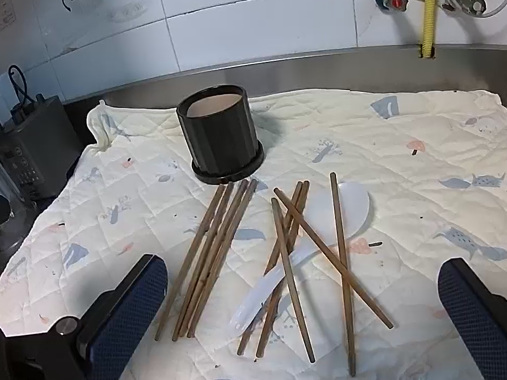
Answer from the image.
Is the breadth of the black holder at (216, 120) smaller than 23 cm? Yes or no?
yes
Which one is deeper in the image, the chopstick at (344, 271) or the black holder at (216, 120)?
black holder
